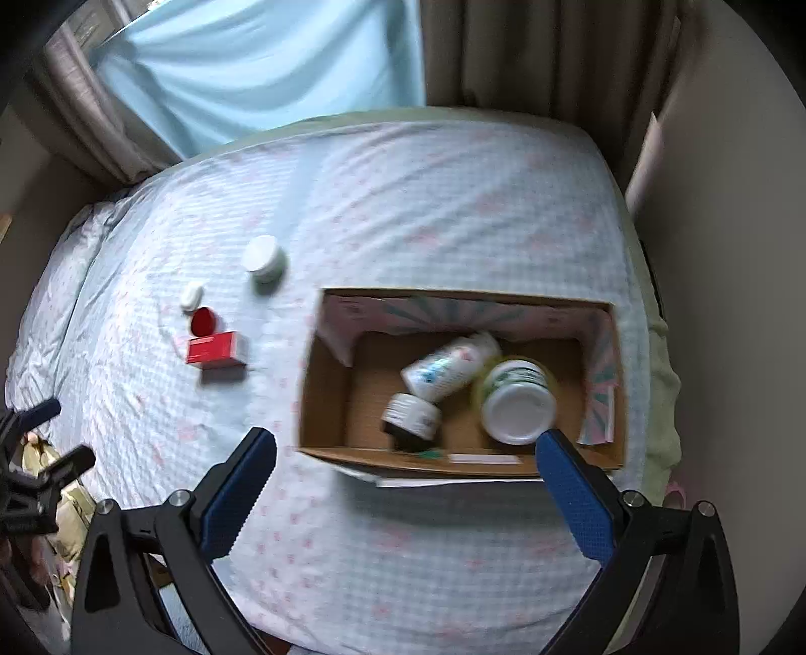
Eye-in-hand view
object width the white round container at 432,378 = 4.7 centimeters
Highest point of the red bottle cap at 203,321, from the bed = 3.0 centimeters
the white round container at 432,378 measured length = 10.8 centimeters
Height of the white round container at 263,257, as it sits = 3.5 centimeters
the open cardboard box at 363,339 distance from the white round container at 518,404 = 21.1 centimeters
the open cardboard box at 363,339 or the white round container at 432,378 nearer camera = The white round container
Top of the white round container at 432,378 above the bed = 4.3 centimeters
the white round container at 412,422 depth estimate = 30.8 centimeters
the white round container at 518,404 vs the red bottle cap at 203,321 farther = The red bottle cap
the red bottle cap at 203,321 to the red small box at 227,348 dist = 8.7 centimeters
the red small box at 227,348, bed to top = 3.2 centimeters
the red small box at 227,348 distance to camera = 39.0 centimeters
